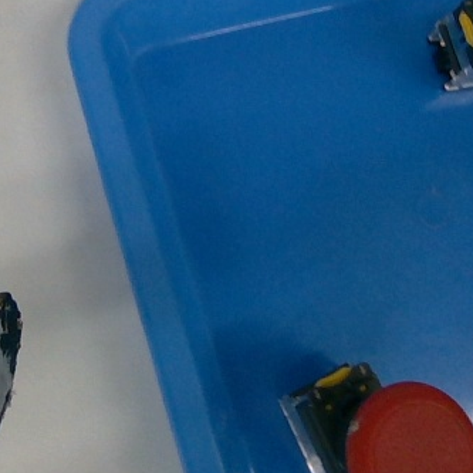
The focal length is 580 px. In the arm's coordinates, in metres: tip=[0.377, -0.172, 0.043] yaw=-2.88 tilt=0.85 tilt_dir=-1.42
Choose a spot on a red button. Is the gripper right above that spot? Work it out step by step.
Red button: at (414, 446)
Spot straight below the gripper: (199, 342)
Offset right in the image: about 0.052 m
Offset up in the image: about -0.030 m
Image right, in the arm's axes = (cos(yaw), sin(yaw)) = (cos(-2.88), sin(-2.88)) = (-0.966, -0.259)
Image up, in the arm's axes = (-sin(yaw), cos(yaw)) = (0.259, -0.966)
Move = offset right * image right + offset up * image up = 0.052 * (-0.966, -0.259) + (-0.030) * (0.259, -0.966) = (-0.058, 0.016) m
Target = tip + move = (0.377, -0.172) + (-0.058, 0.016) = (0.319, -0.156) m
Length of the move = sqrt((-0.058)^2 + 0.016^2) = 0.060 m
Lined up (within 0.02 m)? 0.060 >= 0.02, so no
